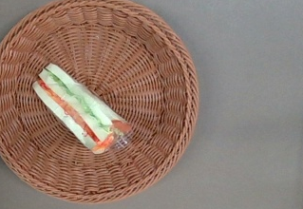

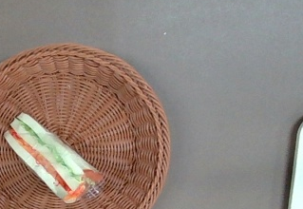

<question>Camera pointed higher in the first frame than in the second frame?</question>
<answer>no</answer>
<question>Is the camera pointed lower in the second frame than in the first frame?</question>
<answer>no</answer>
